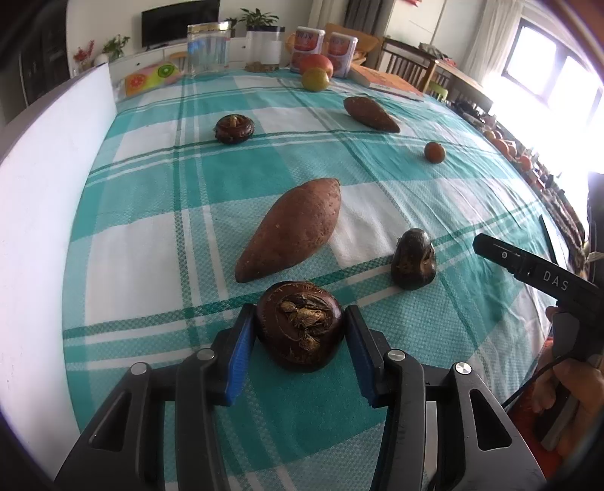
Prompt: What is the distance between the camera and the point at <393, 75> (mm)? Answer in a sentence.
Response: The point at <393, 75> appears at a camera distance of 520 millimeters.

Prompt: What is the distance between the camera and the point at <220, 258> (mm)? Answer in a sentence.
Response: The point at <220, 258> appears at a camera distance of 142 millimeters.

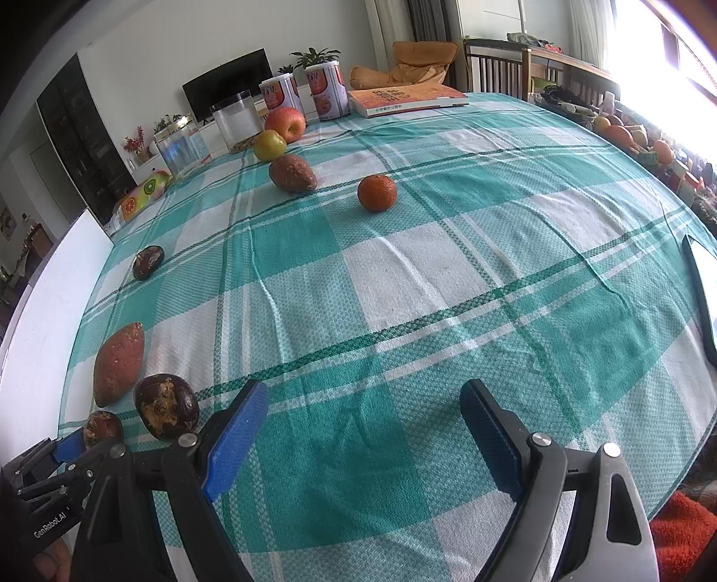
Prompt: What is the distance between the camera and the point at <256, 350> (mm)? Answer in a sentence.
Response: The point at <256, 350> appears at a camera distance of 156 millimeters.

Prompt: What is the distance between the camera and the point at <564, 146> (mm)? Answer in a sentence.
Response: The point at <564, 146> appears at a camera distance of 261 millimeters.

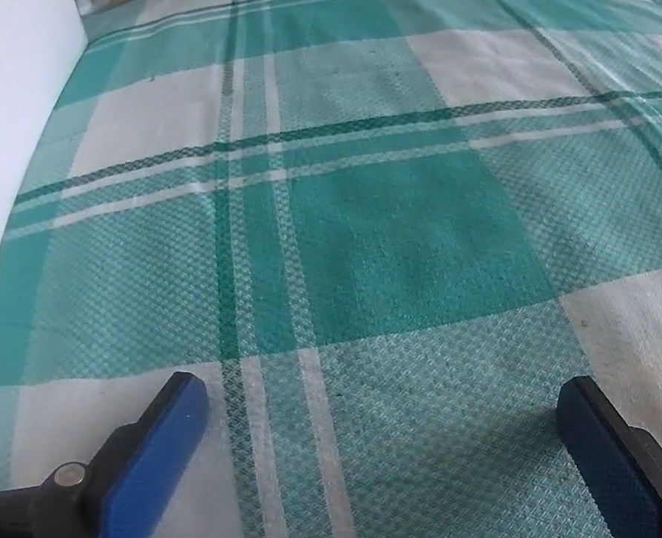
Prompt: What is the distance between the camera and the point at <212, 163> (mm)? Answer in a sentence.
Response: The point at <212, 163> appears at a camera distance of 176 millimeters.

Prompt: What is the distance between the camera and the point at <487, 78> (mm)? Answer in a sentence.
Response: The point at <487, 78> appears at a camera distance of 196 millimeters.

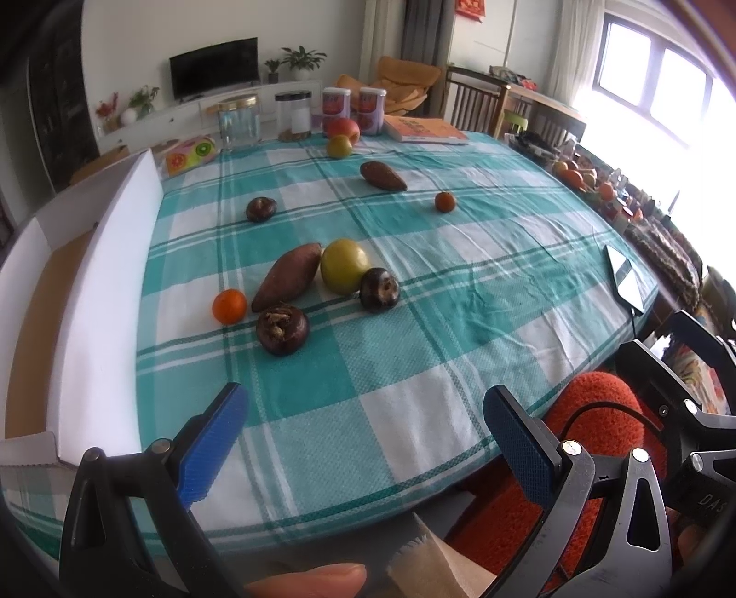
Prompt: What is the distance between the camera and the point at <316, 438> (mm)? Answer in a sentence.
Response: The point at <316, 438> appears at a camera distance of 191 millimeters.

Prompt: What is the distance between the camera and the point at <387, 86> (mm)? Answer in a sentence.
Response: The point at <387, 86> appears at a camera distance of 1851 millimeters.

